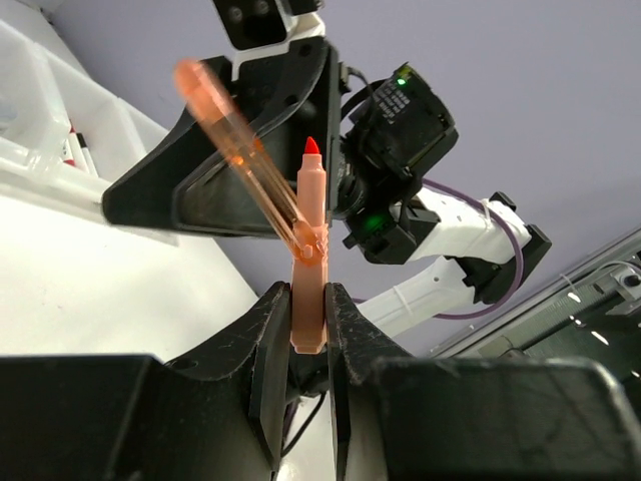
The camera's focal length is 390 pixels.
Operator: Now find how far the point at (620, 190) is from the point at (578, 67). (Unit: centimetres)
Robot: roughly 24.0 cm
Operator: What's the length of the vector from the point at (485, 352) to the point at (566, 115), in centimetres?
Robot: Just about 49.4 cm.
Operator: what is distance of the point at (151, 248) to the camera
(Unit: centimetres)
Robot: It's about 56.0 cm away.
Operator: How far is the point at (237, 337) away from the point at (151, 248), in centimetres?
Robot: Just about 52.2 cm.
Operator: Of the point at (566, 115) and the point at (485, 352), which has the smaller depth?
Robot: The point at (566, 115) is nearer.
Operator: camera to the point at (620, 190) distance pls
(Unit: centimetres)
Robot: Close to 72.5 cm.
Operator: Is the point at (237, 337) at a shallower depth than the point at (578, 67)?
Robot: Yes
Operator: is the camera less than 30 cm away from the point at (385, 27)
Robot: No
